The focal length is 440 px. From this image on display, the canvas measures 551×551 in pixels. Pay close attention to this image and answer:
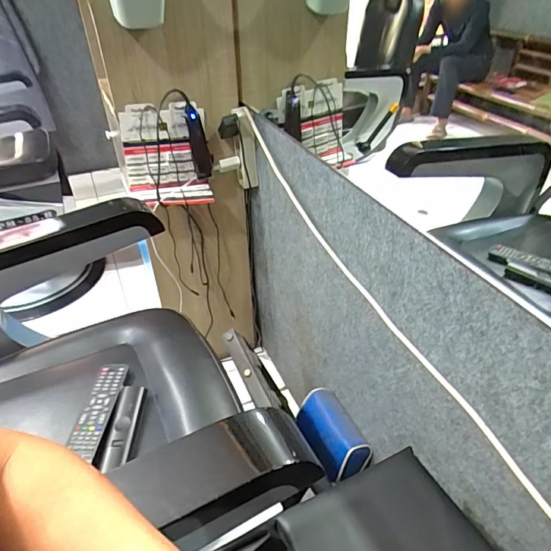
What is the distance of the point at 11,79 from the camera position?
1574 mm

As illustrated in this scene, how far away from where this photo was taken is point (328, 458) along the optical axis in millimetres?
961

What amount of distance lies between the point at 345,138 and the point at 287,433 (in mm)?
1659

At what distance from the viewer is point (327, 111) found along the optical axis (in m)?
1.160

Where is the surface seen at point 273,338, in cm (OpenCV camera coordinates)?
(-0.6, 20.5, 142.3)

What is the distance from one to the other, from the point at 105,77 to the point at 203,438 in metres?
1.107

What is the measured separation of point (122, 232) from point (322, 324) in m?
0.484

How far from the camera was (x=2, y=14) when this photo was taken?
6.626 ft

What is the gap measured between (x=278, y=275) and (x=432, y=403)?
0.616m

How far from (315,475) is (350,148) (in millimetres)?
1700

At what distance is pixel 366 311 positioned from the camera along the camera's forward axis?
806 mm

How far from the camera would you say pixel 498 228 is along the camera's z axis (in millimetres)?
1131

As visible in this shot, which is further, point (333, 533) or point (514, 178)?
point (514, 178)

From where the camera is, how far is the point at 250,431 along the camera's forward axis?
1.431ft

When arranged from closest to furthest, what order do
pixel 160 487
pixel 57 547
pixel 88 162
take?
pixel 57 547 < pixel 160 487 < pixel 88 162

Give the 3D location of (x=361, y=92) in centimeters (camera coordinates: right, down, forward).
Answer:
(38.9, -82.5, 196.6)

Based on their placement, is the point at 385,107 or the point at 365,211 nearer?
the point at 365,211

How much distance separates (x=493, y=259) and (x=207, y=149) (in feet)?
2.383

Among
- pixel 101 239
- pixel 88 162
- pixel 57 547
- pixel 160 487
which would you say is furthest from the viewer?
pixel 88 162

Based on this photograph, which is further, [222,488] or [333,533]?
[333,533]

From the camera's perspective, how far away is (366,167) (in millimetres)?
2155

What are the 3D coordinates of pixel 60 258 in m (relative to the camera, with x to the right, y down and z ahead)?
(-0.397, -0.031, 0.802)

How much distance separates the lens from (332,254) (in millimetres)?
868
